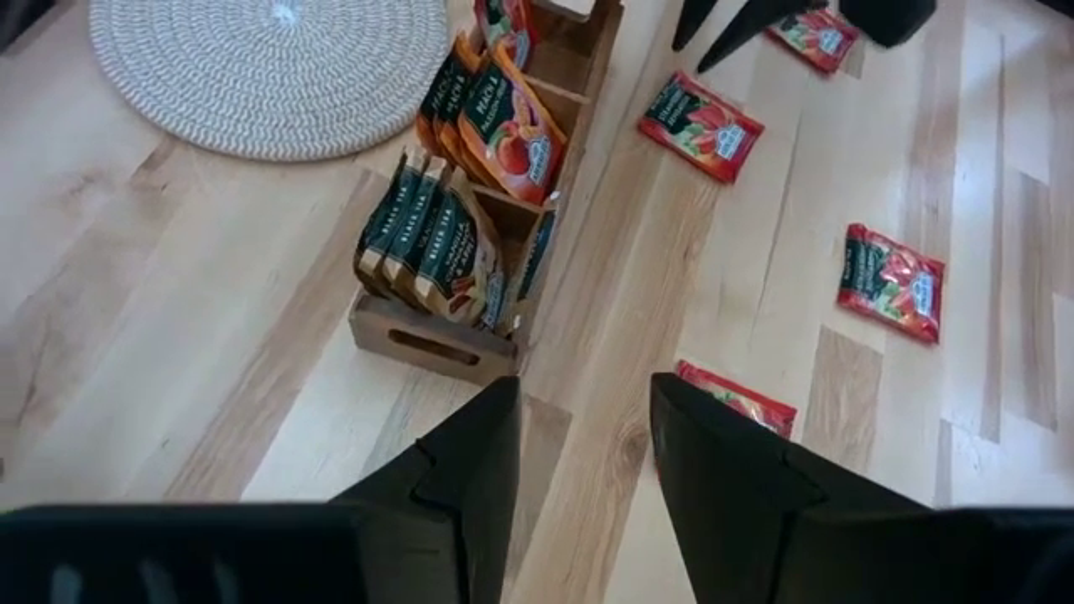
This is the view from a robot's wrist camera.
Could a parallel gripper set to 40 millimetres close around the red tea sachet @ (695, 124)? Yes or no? No
